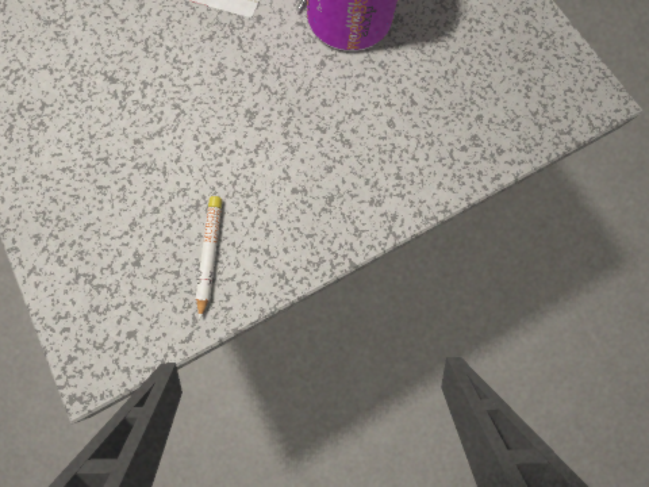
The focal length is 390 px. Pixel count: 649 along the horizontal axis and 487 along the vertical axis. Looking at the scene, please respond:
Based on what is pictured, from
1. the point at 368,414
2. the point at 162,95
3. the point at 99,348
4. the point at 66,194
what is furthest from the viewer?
the point at 368,414

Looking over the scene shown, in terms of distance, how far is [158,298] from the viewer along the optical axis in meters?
0.280

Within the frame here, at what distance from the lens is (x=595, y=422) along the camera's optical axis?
923 millimetres

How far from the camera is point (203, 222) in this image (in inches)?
11.59

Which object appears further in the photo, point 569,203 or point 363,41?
point 569,203

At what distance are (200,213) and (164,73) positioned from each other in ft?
0.417

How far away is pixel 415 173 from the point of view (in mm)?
312

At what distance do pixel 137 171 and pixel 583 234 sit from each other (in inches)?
42.86

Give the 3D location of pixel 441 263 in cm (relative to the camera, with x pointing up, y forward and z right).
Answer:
(-4.9, 99.3, 29.1)

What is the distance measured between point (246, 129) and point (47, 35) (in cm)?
19.2

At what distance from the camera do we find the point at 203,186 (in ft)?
0.988

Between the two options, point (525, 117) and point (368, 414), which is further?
point (368, 414)

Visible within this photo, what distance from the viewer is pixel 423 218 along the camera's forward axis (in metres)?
0.304

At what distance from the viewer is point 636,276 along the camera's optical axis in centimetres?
101.0

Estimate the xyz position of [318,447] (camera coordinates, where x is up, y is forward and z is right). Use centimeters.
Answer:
(-45.6, 88.0, -1.5)

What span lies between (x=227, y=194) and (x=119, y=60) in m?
0.152

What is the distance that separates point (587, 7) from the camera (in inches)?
47.25
